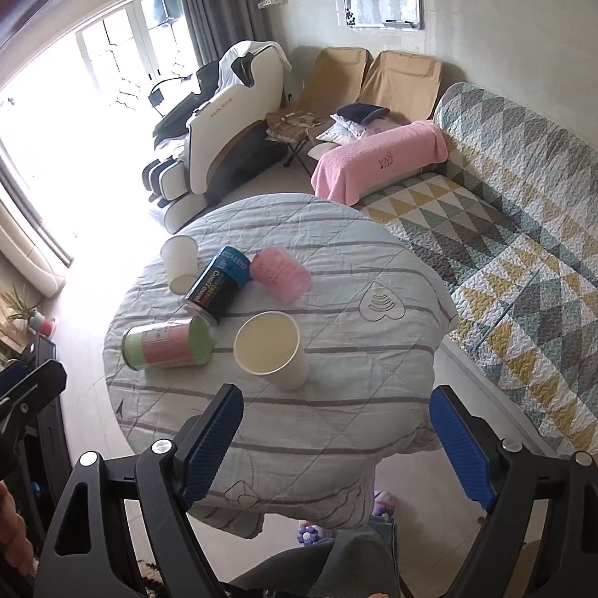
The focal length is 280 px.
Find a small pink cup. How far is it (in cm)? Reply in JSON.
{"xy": [274, 267], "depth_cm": 37.9}
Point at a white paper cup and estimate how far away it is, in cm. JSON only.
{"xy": [180, 250], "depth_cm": 42.4}
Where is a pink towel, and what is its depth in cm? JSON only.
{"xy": [351, 169], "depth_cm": 90.3}
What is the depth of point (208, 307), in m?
0.370
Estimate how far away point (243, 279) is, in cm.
41.9
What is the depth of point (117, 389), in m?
0.361
